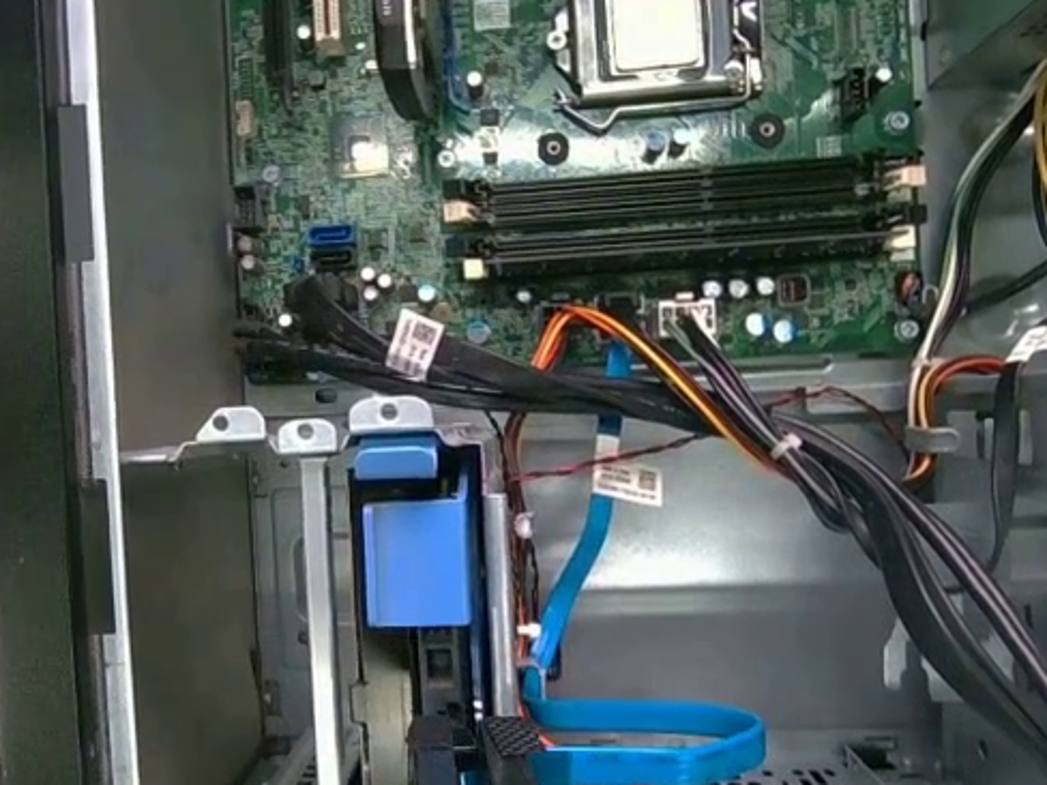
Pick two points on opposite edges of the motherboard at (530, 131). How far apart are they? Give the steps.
Real size ≈ 24.6 cm
Edges: (230, 131), (917, 131)
Size in the image = 917 - 230 = 687 px
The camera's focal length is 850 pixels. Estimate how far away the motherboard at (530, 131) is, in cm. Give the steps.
Distance from the camera = focal length * real size / size in the image = 850 * 24.6 / 687 = 30.4 cm
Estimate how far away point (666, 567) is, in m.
0.325
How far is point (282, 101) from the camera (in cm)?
31.9
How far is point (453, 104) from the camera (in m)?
0.302
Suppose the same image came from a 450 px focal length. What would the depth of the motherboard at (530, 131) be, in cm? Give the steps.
Distance from the camera = focal length * real size / size in the image = 450 * 24.6 / 687 = 16.1 cm
